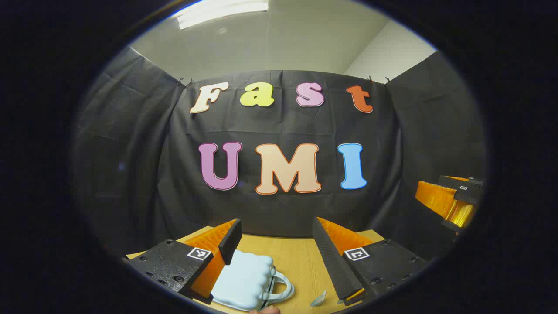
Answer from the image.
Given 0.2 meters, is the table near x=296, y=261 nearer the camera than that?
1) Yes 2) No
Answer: 2
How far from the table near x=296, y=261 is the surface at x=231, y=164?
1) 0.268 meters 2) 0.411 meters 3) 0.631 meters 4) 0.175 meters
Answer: 3
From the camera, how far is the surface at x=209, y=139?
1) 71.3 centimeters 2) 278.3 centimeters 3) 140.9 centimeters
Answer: 1
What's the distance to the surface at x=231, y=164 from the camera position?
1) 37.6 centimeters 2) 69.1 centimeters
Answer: 2
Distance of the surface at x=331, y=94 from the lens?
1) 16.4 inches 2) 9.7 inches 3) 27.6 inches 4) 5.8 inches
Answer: 3
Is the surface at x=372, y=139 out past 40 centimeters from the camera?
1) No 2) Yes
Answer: 2
